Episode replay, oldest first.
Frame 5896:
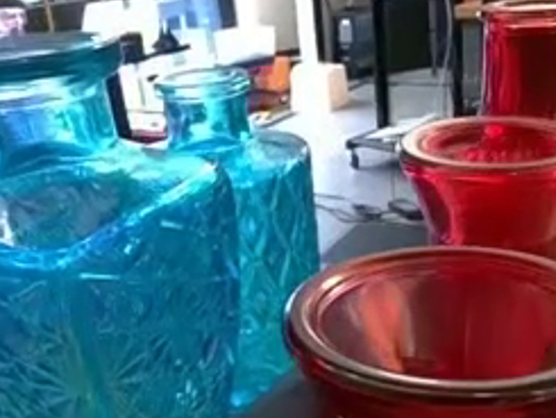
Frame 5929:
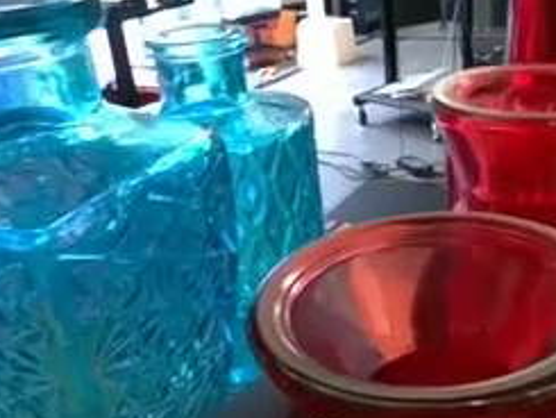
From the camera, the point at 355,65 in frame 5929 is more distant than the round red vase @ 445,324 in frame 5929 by 457.5cm.
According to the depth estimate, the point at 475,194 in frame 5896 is 14.0cm from the camera.
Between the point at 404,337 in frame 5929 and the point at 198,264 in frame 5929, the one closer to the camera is the point at 404,337 in frame 5929.
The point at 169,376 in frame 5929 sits 18.0cm from the camera.
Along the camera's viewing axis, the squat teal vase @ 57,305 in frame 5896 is 16.2cm out.
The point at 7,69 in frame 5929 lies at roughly 15.7cm from the camera.
